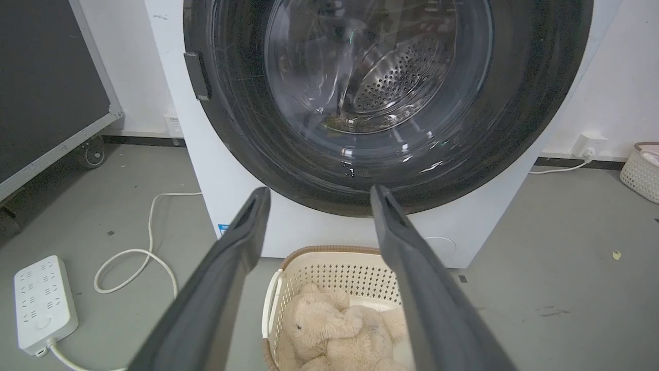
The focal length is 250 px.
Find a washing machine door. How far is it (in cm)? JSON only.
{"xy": [524, 128], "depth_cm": 33.1}
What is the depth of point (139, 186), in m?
0.876
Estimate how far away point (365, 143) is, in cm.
44.4
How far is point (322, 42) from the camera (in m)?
0.363
